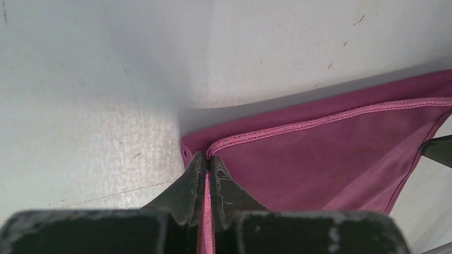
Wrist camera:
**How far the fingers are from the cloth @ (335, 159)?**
roughly 0.129 m

